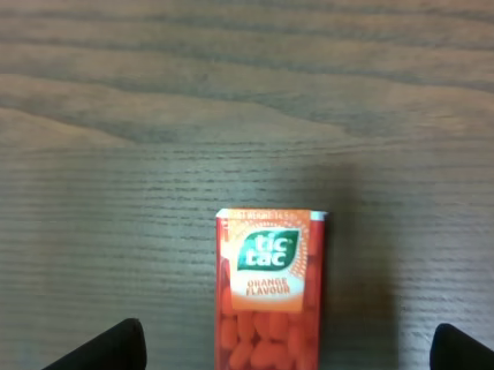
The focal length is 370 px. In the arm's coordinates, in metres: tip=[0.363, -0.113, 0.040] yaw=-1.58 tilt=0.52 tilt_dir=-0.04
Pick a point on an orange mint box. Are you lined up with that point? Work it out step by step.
Orange mint box: at (268, 238)
Where the gripper would land: (284, 317)
Gap right in the image ≈ -0.006 m
Gap up in the image ≈ 0.027 m
Image right, in the arm's axes = (cos(yaw), sin(yaw)) = (cos(-1.58), sin(-1.58)) = (-0.009, -1.000)
Image up, in the arm's axes = (-sin(yaw), cos(yaw)) = (1.000, -0.009)
Move = gap right · image right + gap up · image up = -0.006 · (-0.009, -1.000) + 0.027 · (1.000, -0.009) = (0.027, 0.006) m
Goal = tip + move = (0.363, -0.113) + (0.027, 0.006) = (0.390, -0.107) m
Distance to move = √(0.027² + 0.006²) = 0.028 m
Lined up (within 0.02 m)? 0.028 ≥ 0.02, so no
